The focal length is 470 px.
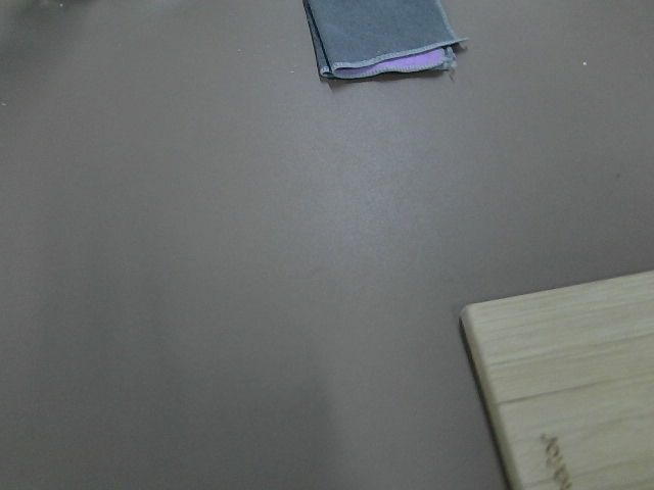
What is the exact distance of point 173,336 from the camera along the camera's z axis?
12.66 inches

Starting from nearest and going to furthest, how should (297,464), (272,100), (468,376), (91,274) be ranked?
(297,464) < (468,376) < (91,274) < (272,100)

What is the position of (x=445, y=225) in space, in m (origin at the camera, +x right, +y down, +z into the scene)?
(0.089, -0.014, 0.360)

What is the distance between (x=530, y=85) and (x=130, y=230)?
36.2 centimetres

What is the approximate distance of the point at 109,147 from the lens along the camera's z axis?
1.282 ft

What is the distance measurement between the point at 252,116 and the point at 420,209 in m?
0.164

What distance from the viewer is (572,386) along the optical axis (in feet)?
0.958

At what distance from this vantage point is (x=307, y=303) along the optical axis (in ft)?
1.091

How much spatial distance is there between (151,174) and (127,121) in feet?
0.199

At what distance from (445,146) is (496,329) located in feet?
0.528

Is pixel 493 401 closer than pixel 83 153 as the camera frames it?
Yes

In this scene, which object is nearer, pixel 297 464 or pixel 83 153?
pixel 297 464

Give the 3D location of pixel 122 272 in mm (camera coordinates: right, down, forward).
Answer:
(-149, 21, 342)

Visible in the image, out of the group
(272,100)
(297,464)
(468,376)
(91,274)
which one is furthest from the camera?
(272,100)

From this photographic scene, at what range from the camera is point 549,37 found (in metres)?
0.450

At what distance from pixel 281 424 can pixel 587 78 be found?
39.5 centimetres

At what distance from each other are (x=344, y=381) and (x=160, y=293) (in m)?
0.143

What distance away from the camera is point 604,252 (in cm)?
35.1

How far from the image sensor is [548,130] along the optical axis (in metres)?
0.400

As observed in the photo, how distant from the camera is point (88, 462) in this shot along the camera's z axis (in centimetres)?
28.7

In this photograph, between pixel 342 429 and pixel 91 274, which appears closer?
pixel 342 429

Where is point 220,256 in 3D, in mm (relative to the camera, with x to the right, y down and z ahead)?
(-79, 10, 348)

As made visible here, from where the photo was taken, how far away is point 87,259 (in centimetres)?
34.7
